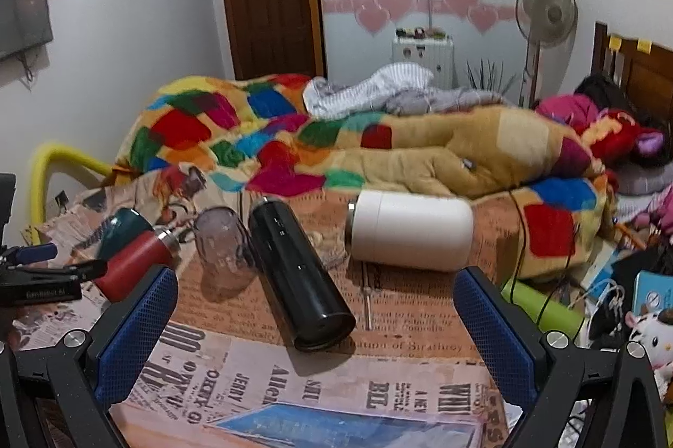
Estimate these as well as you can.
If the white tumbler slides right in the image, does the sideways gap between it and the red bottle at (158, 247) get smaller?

no

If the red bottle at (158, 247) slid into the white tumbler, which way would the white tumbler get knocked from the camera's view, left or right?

right

